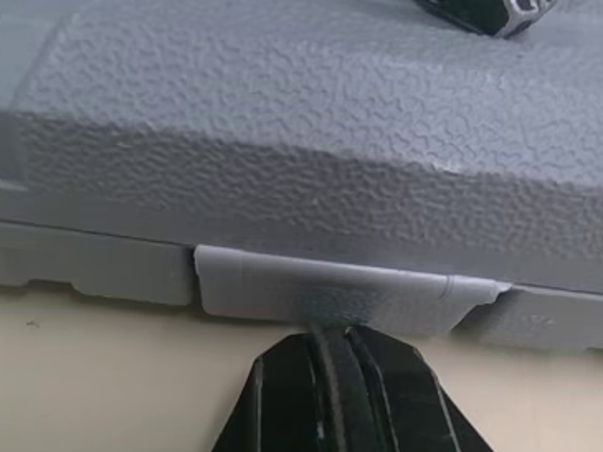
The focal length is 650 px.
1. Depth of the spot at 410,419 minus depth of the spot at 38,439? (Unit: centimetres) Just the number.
-2.5
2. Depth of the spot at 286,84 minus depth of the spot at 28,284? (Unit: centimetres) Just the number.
-3.5
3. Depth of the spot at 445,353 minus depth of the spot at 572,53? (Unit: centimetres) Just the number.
2.6
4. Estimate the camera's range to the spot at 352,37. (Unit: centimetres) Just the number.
7.3
